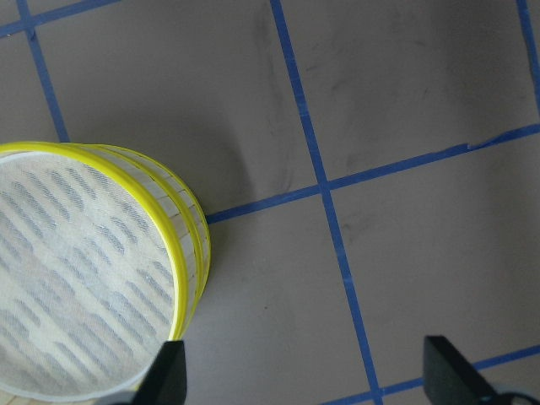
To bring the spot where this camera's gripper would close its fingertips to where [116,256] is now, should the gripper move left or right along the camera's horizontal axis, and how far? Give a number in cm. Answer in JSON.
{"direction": "left", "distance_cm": 14.1}

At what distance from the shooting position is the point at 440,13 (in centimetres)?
38.2

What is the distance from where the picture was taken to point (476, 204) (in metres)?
0.405

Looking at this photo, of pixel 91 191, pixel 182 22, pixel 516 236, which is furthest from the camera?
pixel 516 236

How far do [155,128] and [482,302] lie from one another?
0.389 meters

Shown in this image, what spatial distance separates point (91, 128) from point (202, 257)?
177 millimetres

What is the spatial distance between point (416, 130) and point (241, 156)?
0.179 metres

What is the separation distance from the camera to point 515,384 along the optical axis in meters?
0.430

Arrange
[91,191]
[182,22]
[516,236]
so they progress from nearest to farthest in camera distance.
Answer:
[91,191] → [182,22] → [516,236]

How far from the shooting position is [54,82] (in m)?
0.386

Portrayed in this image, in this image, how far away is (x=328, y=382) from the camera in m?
0.427

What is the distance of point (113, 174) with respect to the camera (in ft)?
0.898

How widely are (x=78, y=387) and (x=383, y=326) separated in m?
0.298

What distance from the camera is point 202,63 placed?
38.5cm

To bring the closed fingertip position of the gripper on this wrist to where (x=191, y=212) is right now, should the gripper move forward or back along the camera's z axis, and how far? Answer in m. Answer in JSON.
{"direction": "forward", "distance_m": 0.203}

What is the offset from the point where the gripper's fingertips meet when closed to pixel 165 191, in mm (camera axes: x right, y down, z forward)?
(-102, -67, 166)

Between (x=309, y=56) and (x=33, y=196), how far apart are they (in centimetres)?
27.7

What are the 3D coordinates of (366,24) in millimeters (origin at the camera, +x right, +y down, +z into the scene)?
(90, -173, 382)

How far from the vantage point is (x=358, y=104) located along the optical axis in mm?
391

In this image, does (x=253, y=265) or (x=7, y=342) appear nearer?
(x=7, y=342)

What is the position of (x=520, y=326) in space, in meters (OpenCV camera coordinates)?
(0.266, 0.137, 0.422)

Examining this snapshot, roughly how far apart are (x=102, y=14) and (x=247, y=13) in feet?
0.465

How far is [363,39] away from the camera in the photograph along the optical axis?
384 millimetres

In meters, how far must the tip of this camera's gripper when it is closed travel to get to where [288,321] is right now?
0.268

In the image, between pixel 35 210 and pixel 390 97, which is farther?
pixel 390 97

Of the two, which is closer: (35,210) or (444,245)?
(35,210)

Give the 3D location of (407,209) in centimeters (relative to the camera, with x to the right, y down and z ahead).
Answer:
(13.8, 1.0, 40.5)
